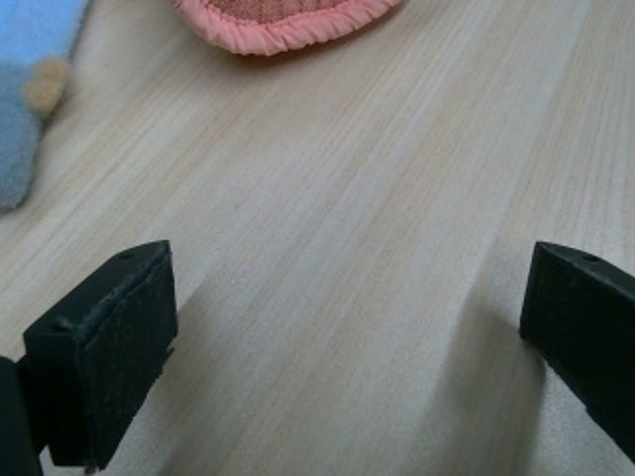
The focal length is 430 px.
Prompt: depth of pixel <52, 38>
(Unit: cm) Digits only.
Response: 13.8

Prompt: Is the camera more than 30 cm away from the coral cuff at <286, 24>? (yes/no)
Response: No

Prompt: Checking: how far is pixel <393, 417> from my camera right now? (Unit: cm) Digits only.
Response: 9.5

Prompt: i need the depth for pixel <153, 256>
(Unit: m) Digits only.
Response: 0.080

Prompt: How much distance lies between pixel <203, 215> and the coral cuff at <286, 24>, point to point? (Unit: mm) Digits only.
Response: 63

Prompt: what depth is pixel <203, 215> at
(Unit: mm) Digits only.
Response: 117

